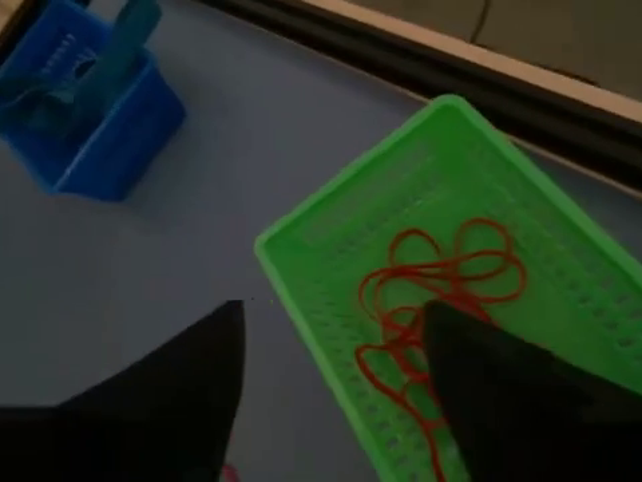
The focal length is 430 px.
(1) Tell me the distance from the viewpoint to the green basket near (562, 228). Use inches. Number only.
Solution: 6.6
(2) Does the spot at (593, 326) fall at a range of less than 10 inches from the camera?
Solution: yep
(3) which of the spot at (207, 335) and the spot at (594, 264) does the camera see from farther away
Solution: spot at (594, 264)
